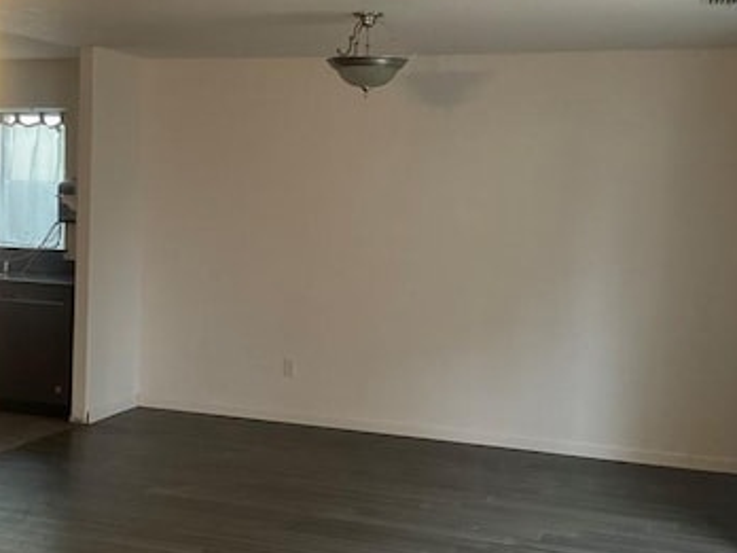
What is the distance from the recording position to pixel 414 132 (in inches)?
271

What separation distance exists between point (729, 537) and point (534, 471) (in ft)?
4.24

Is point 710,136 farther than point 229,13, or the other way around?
point 710,136

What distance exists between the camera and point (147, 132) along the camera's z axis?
7394mm

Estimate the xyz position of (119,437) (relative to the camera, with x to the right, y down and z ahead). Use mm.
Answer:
(-1547, 1000, 6560)

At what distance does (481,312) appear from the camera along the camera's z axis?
681 cm

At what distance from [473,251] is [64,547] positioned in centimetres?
328

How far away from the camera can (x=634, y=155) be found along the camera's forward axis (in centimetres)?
652

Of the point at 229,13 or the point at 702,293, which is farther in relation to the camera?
the point at 702,293

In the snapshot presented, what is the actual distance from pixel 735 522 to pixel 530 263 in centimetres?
197

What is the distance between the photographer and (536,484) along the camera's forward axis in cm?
598

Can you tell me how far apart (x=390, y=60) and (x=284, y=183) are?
2.01m

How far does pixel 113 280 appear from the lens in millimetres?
7115

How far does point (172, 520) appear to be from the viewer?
16.5ft

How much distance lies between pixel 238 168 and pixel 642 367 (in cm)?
291

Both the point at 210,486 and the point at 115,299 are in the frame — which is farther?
the point at 115,299

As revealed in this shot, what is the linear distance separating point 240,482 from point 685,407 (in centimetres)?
269

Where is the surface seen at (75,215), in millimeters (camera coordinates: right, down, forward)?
(-2031, -425, 7251)

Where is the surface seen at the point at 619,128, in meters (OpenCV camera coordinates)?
(1.50, -0.89, 6.53)

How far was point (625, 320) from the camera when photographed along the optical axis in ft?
21.6

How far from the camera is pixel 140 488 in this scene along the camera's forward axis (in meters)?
5.51
